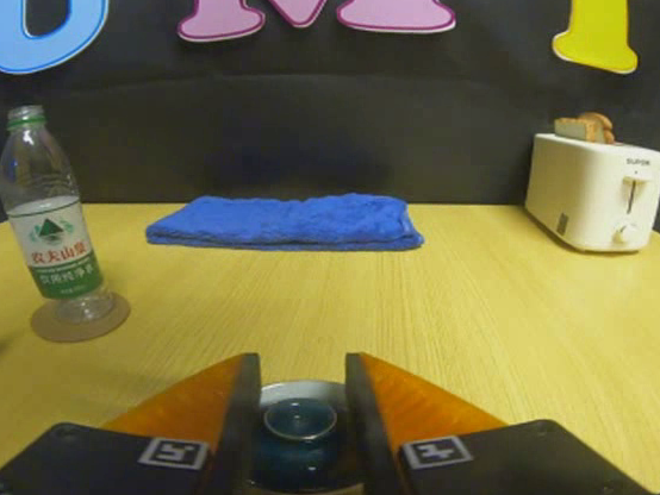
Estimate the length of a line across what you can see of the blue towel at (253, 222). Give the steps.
Physical size ≈ 32.8 cm
Edges: (155, 222), (411, 222)
Size in pixels = 411 − 155 = 256 px
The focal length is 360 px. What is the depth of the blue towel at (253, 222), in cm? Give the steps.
Depth = focal length × physical size ÷ size in pixels = 360 × 32.8 ÷ 256 = 46.1 cm
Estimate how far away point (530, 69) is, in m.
0.38
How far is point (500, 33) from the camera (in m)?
0.35
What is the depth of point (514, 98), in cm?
41.2
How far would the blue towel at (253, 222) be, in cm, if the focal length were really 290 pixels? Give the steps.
Depth = focal length × physical size ÷ size in pixels = 290 × 32.8 ÷ 256 = 37.2 cm
